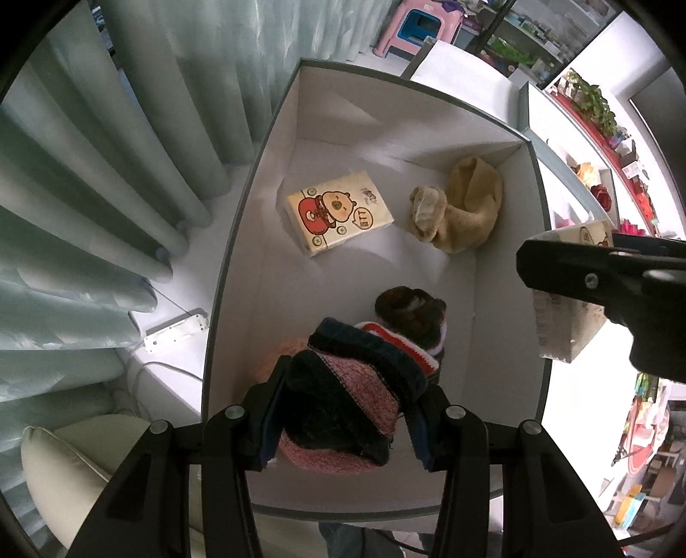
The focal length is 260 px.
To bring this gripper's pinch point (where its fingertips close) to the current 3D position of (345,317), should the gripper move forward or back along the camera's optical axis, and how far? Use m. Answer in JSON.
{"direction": "forward", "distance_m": 0.081}

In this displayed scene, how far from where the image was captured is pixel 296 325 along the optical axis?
0.667 feet

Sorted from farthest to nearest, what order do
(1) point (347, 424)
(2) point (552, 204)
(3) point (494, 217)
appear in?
(2) point (552, 204), (3) point (494, 217), (1) point (347, 424)

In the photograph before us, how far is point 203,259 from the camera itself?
0.719m

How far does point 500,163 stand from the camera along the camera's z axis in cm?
20.3

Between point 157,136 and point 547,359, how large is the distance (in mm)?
599

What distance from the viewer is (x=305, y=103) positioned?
17.7 centimetres

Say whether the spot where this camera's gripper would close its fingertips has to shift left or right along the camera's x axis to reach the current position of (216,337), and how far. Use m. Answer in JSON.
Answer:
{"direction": "left", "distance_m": 0.058}

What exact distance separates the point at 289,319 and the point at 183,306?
0.656m

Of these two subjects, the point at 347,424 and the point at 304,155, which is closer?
the point at 347,424

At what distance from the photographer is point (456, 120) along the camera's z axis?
0.171 m

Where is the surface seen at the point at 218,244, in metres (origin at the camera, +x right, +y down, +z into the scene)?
(-0.381, -0.147, 0.732)

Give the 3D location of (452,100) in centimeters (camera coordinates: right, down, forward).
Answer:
(8.4, -14.8, 15.1)

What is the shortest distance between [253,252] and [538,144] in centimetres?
41.8

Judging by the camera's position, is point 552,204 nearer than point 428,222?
No

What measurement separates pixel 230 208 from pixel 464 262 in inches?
28.92

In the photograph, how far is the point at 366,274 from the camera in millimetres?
219

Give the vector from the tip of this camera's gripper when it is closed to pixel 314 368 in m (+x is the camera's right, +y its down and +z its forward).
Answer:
(-0.010, -0.009, -0.042)

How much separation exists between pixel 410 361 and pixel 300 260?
0.469ft

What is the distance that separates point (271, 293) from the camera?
0.203 metres

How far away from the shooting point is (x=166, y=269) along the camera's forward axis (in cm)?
66.7

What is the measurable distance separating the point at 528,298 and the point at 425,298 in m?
0.082

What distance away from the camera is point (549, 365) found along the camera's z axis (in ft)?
0.435

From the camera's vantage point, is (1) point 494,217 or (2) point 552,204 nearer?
(1) point 494,217

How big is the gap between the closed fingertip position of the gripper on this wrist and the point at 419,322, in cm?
7.0

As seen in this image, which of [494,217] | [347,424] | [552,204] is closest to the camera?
[347,424]

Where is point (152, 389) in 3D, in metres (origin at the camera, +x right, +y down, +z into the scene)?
(-0.609, 0.306, 0.642)
